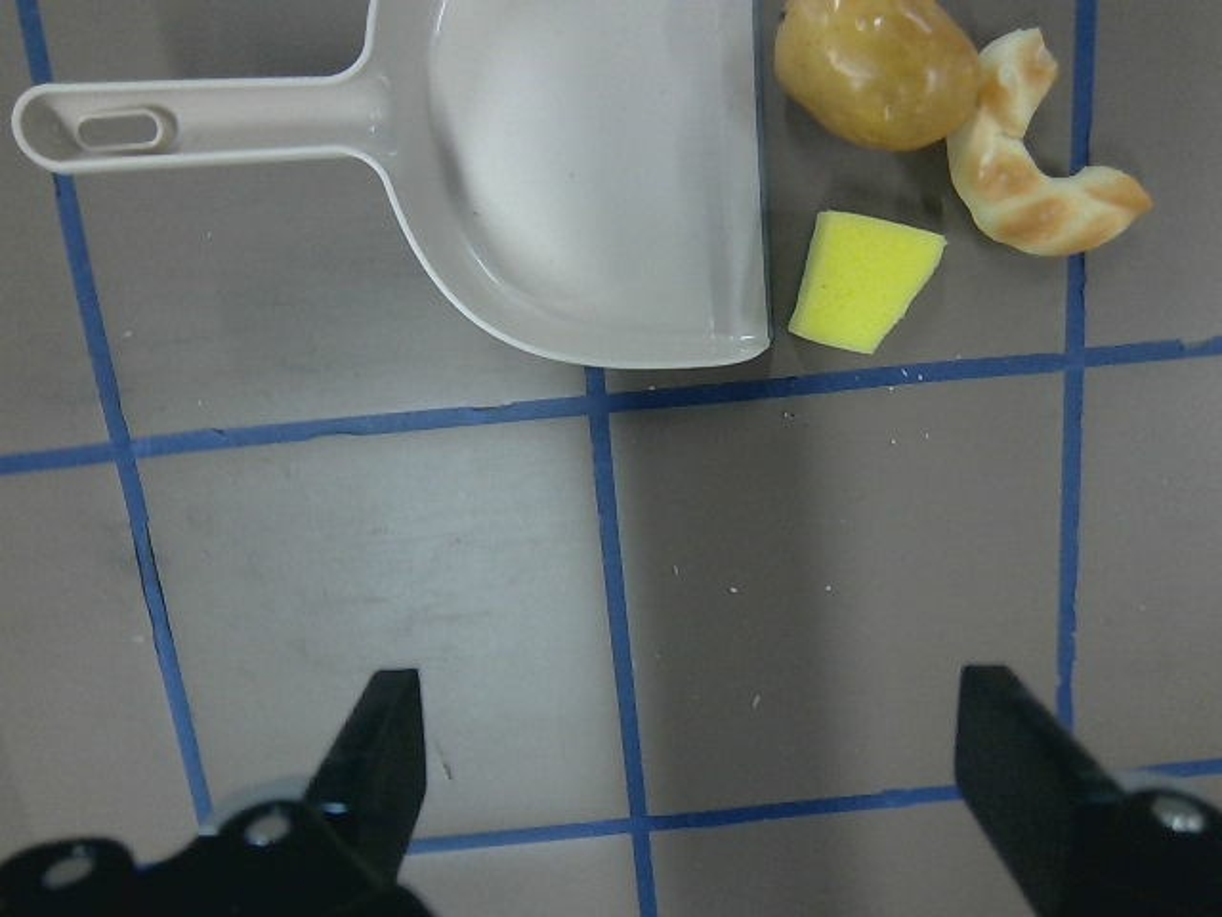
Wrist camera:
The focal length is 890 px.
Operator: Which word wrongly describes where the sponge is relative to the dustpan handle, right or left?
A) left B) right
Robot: A)
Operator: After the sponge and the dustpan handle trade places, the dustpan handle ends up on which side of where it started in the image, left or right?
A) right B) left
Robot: A)
